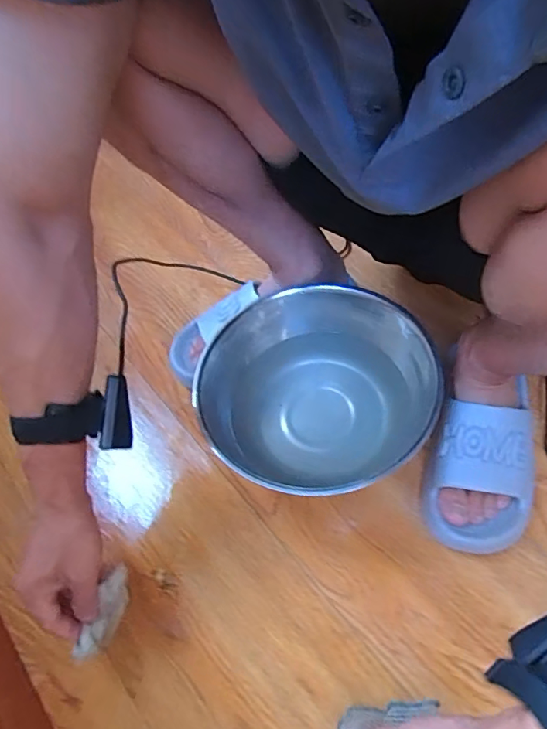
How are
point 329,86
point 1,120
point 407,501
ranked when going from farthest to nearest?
point 407,501
point 1,120
point 329,86

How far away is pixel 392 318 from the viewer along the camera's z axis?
53.7 cm

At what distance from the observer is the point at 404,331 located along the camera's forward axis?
1.731ft

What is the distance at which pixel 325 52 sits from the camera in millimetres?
232

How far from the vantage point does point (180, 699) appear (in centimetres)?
44.4

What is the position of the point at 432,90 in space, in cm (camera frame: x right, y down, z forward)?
(6.7, -11.2, 20.1)

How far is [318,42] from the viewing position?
0.751 feet

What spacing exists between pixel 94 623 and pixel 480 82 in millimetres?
495

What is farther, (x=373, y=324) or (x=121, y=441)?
(x=373, y=324)

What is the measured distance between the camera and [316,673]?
1.437ft

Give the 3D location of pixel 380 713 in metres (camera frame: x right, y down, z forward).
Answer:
(0.089, 0.291, 0.380)

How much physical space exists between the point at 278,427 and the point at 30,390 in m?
0.266

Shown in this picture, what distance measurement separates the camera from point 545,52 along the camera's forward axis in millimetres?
148

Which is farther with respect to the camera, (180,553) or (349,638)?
(180,553)

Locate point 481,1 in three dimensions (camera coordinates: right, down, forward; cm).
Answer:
(7.4, -12.8, 17.2)

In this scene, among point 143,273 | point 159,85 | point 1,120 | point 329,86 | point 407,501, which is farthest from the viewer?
point 143,273

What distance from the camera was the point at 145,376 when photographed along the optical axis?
0.651m

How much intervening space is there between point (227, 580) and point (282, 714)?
0.427 ft

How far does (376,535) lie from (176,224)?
1.919 feet

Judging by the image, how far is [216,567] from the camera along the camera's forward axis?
0.502 m

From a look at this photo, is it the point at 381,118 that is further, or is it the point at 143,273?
the point at 143,273

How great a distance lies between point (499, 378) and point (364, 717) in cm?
33.3

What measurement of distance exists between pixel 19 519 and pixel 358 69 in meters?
0.572
